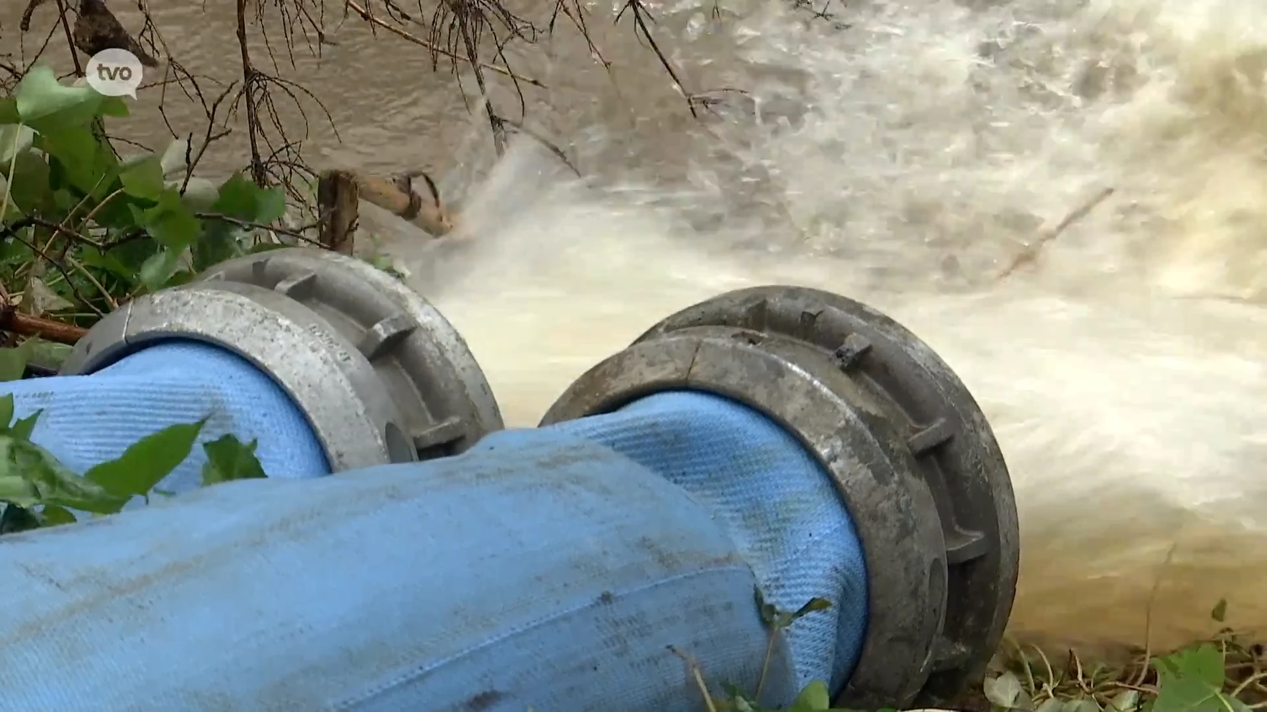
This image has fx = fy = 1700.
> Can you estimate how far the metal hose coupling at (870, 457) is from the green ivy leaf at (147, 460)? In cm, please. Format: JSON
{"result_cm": 33.6}
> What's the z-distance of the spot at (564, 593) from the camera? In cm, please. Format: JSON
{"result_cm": 65.8}
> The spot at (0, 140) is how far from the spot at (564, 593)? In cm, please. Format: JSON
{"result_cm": 51.5}
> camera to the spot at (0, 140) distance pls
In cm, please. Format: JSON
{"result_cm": 98.0}
